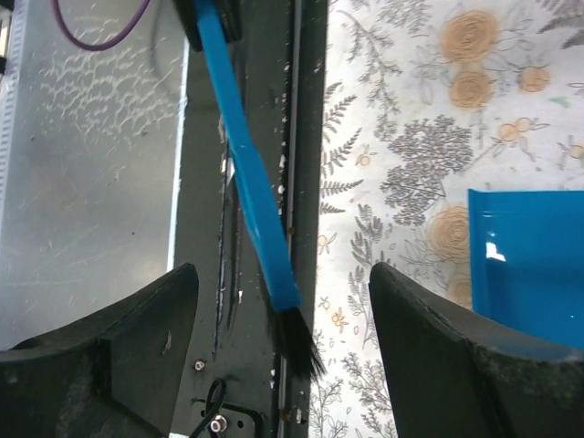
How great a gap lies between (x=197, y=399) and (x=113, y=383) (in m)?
0.316

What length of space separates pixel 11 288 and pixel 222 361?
1.196 feet

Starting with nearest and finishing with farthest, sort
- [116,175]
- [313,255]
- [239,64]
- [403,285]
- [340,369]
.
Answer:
[403,285], [340,369], [313,255], [239,64], [116,175]

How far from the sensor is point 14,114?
582 millimetres

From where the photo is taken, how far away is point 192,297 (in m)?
0.140

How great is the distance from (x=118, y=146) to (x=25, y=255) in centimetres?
21.5

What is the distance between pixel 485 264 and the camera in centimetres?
26.8

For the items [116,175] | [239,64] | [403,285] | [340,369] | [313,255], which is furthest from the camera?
[116,175]

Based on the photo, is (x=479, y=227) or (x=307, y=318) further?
(x=307, y=318)

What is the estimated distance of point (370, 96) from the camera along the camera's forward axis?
1.064 feet

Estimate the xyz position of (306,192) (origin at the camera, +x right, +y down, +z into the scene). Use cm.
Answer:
(1.2, -2.3, 34.3)

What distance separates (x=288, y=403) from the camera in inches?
12.97

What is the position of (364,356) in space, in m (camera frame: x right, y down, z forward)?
(0.055, 0.105, 0.300)

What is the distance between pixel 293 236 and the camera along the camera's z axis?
34.3 centimetres

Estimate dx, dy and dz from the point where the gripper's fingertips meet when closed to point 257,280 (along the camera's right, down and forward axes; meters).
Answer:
(-0.027, 0.035, 0.202)

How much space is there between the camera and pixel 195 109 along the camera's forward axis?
1.338 ft

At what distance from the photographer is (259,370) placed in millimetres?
338

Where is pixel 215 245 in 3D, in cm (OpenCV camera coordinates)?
(-7.3, 2.6, 37.4)

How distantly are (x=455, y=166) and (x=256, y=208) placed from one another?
212 mm

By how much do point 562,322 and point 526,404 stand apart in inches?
9.37

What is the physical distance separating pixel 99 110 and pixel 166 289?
45.3cm

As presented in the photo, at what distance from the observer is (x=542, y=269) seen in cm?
25.3

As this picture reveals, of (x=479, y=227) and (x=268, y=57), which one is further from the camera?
(x=268, y=57)

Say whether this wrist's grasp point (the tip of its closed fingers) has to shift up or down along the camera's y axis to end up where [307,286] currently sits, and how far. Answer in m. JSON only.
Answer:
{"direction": "down", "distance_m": 0.037}

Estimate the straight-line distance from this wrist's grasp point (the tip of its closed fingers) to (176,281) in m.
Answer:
0.043

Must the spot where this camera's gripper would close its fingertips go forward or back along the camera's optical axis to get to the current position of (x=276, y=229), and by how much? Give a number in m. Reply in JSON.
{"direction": "back", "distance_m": 0.028}
